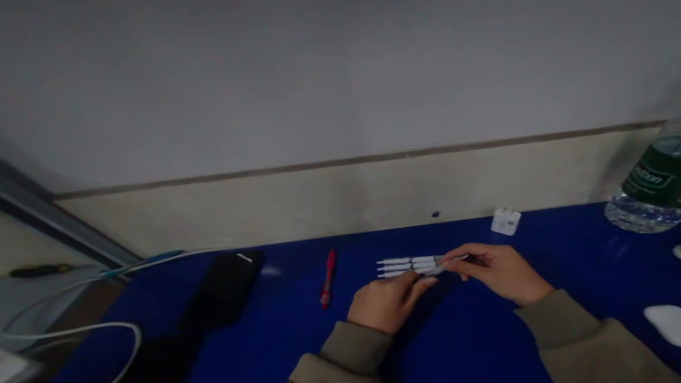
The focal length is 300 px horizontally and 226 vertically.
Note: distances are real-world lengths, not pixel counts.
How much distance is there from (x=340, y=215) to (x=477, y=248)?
27.7 centimetres

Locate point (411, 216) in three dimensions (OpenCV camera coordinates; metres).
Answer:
(0.133, 0.062, 0.538)

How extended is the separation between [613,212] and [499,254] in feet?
0.960

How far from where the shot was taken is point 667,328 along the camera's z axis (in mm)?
249

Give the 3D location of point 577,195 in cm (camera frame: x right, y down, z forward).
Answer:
(44.1, 0.5, 48.1)

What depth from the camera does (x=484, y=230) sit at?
0.495 m

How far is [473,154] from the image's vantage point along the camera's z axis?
45.7cm

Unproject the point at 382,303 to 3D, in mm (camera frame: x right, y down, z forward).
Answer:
(47, 167, 316)

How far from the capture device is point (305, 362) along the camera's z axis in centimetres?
29.2

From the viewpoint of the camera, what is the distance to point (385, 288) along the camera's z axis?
12.81 inches

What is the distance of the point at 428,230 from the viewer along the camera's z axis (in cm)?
52.3

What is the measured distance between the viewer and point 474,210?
513 mm

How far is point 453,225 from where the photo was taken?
525 mm

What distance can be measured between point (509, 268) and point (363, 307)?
18.2cm

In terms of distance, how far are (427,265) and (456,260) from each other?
0.333ft

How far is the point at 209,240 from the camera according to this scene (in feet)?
1.991
